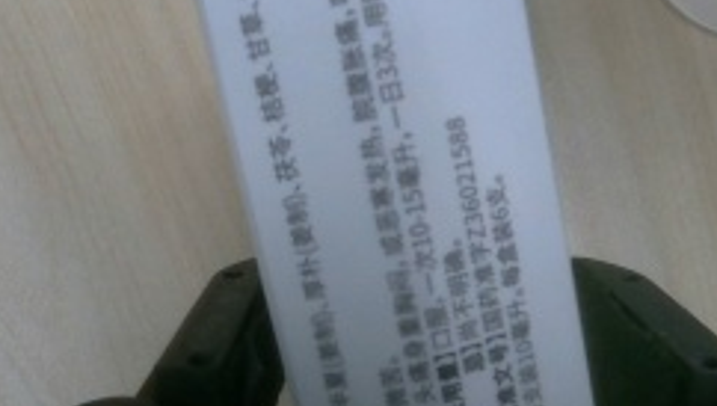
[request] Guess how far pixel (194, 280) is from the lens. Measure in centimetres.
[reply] Pixel (194, 280) sits about 15.1cm away.
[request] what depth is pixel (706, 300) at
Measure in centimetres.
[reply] Its depth is about 16.0cm.
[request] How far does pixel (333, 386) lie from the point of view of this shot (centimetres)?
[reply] 5.9cm, roughly.
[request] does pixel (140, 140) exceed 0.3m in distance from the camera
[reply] no
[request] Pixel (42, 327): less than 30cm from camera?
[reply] yes
